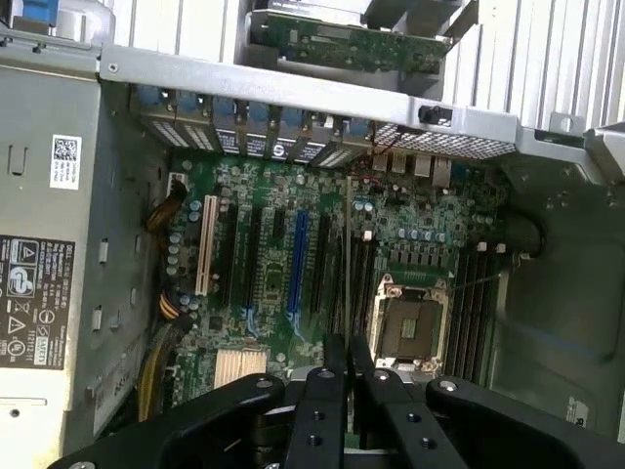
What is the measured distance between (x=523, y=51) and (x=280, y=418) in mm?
455

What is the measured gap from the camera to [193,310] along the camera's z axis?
34.5 cm

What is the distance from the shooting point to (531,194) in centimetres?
35.2

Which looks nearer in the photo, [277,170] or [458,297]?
[277,170]

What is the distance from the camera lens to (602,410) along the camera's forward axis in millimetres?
271

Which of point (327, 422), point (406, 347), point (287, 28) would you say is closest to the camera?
point (327, 422)

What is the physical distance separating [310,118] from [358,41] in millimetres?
124

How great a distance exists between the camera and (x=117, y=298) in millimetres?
252

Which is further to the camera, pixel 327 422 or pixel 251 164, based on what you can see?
pixel 251 164

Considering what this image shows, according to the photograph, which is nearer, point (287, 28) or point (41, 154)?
point (41, 154)

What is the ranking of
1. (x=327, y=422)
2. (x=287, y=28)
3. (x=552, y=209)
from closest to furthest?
(x=327, y=422)
(x=287, y=28)
(x=552, y=209)

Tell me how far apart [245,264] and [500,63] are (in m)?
0.334

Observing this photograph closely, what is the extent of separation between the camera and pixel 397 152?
34.4 centimetres

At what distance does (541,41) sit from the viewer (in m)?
0.407

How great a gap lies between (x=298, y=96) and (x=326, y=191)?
6.44 inches

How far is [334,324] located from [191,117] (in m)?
0.225

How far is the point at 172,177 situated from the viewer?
0.317 metres

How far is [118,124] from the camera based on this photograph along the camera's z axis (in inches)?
8.53

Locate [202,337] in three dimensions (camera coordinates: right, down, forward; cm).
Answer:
(-9.9, 8.9, 34.7)

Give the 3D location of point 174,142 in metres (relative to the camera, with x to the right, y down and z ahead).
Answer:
(-0.111, -0.079, 0.310)

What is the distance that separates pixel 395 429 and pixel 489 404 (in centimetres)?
2.9

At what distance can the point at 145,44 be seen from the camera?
1.113ft

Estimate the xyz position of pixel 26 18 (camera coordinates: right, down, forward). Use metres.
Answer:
(-0.138, -0.107, 0.185)
